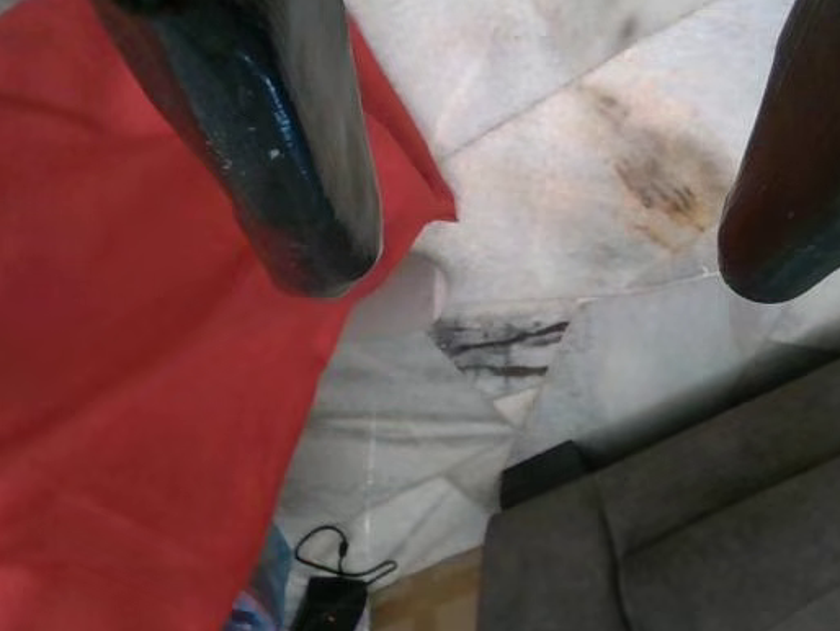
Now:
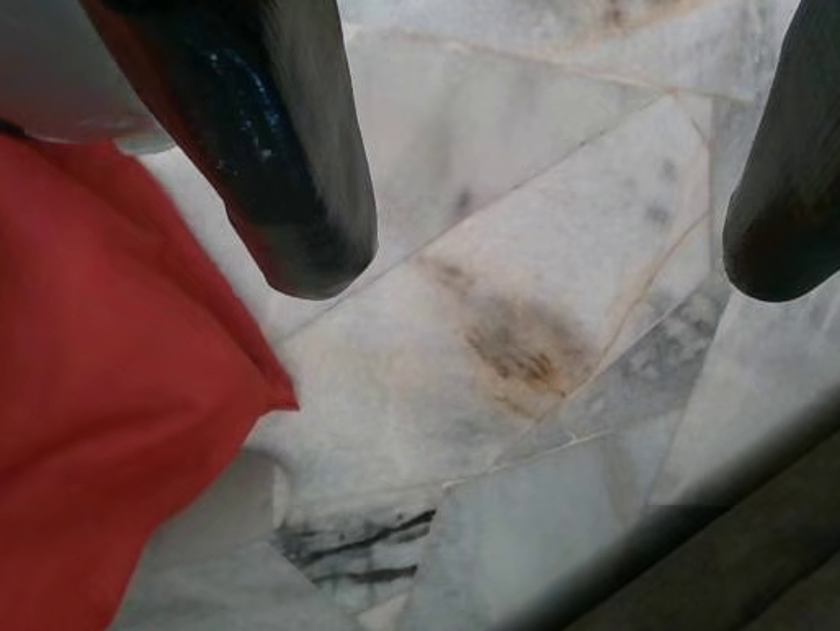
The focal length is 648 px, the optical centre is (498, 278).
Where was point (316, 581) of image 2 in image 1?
[461, 368]
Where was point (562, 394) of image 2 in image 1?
[701, 229]
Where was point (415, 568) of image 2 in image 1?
[546, 368]
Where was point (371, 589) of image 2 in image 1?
[507, 381]
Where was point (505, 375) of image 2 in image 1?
[648, 205]
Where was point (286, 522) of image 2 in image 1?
[442, 317]
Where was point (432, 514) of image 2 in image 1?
[565, 325]
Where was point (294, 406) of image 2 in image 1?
[454, 218]
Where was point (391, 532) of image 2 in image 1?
[528, 336]
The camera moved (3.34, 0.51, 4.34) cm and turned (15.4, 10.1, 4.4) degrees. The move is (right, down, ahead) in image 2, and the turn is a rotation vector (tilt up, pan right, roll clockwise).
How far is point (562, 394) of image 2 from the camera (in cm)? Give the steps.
In image 1: (701, 229)
Lens distortion: small
Corrected for the turn = (701, 229) rotated by (-15.4, -10.1, -4.4) degrees = (585, 393)
Disparity in x = 585 − 562 = 23 px
Pixels from centre = 585 − 498 = 87 px
Depth = (focal length × move right − pixels from centre × move ahead) / disparity = (648 × 3.34 − 87 × 4.34) / 23 = (2164.32 − 377.58) / 23 = 1786.74 / 23 = 77.7 cm
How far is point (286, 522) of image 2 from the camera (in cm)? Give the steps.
In image 1: (442, 317)
Lens distortion: small
Corrected for the turn = (442, 317) rotated by (-15.4, -10.1, -4.4) degrees = (327, 513)
Disparity in x = 327 − 286 = 41 px
Pixels from centre = 327 − 498 = -171 px
Depth = (focal length × move right − pixels from centre × move ahead) / disparity = (648 × 3.34 − (-171) × 4.34) / 41 = (2164.32 − (-742.14)) / 41 = 2906.46 / 41 = 70.9 cm
